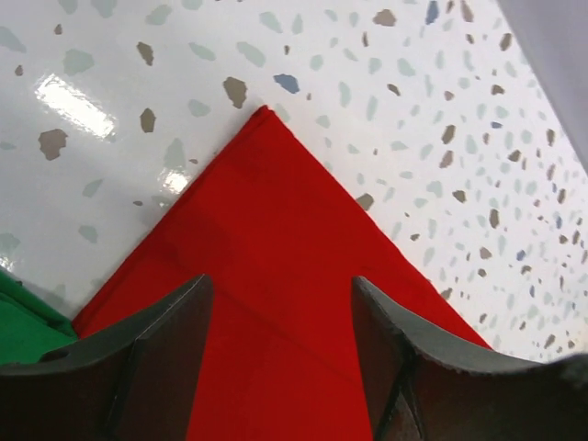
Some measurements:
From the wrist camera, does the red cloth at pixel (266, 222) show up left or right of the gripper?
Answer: left
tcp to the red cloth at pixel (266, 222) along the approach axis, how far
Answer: 8.7cm
